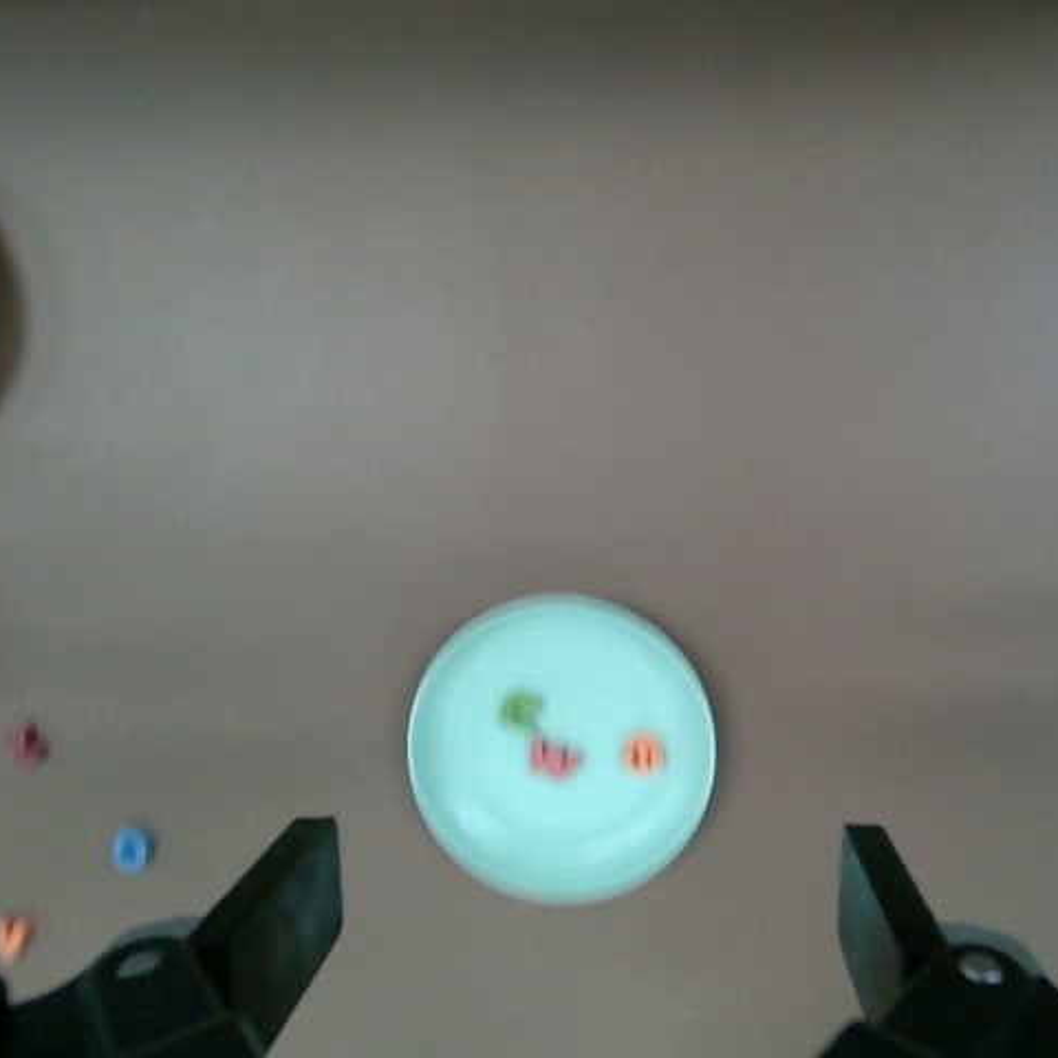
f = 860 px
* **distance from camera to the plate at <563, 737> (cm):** 56.5
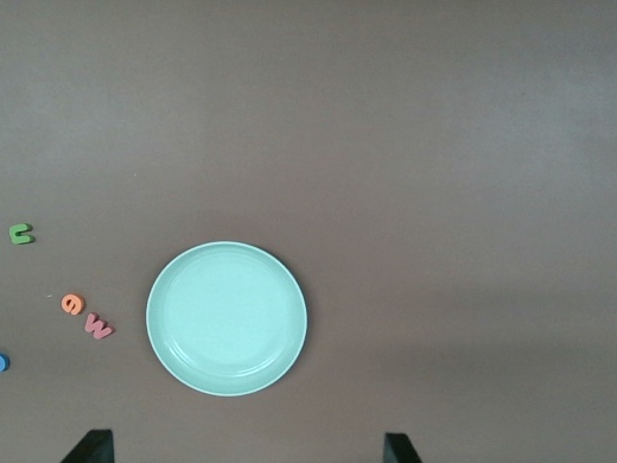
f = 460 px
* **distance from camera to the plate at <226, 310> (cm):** 58.5
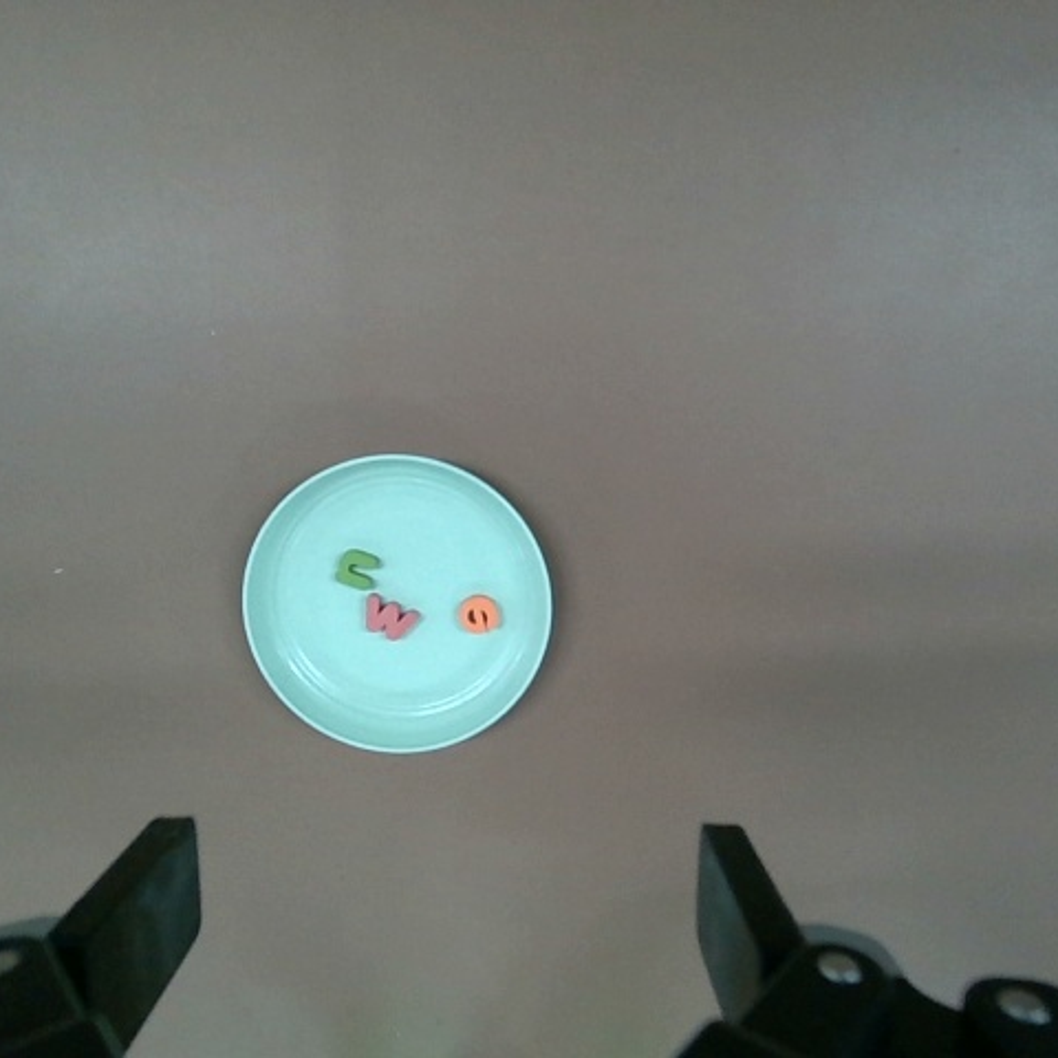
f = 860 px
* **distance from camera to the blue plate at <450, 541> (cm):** 55.8
